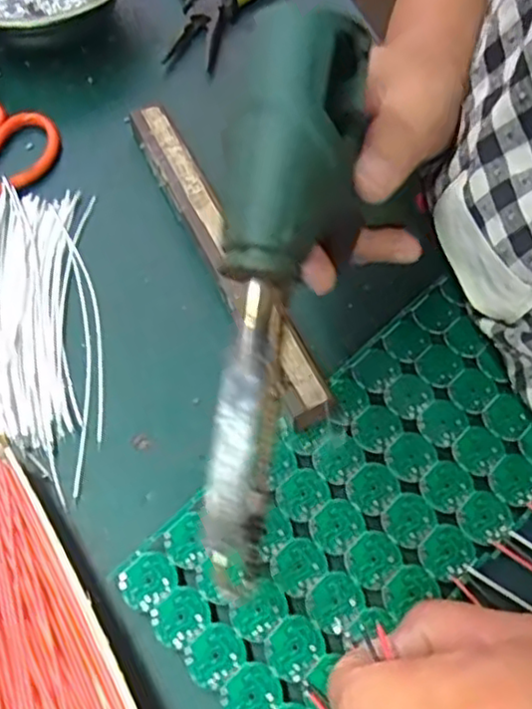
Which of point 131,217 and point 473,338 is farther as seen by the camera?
point 131,217

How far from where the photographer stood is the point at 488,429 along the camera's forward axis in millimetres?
293

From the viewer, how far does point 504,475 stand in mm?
282

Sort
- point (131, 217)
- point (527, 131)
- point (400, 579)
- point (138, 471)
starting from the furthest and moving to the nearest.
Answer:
1. point (131, 217)
2. point (138, 471)
3. point (400, 579)
4. point (527, 131)

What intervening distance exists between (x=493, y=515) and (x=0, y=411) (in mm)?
213

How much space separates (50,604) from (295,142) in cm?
18.4

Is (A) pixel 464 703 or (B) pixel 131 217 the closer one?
(A) pixel 464 703

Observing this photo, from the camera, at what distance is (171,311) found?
13.24 inches

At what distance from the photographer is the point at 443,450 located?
288 mm

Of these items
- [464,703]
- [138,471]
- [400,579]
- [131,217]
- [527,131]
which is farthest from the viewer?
[131,217]

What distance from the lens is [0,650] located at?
0.790 feet

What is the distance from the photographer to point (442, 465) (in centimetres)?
28.4

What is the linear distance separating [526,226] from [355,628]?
156 mm

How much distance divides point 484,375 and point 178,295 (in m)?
0.152

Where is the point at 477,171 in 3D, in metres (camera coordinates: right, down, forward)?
(0.077, -0.066, 0.245)

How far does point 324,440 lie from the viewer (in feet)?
0.949

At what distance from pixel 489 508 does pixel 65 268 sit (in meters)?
0.229

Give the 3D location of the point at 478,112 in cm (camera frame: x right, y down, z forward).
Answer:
(7.8, -8.9, 24.8)

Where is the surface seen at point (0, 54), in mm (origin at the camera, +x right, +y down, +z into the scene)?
(-162, -184, 412)

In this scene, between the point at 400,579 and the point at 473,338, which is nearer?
the point at 400,579

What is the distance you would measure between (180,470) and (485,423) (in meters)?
0.133

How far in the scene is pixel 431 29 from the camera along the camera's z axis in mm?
292

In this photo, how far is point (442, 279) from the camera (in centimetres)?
33.3
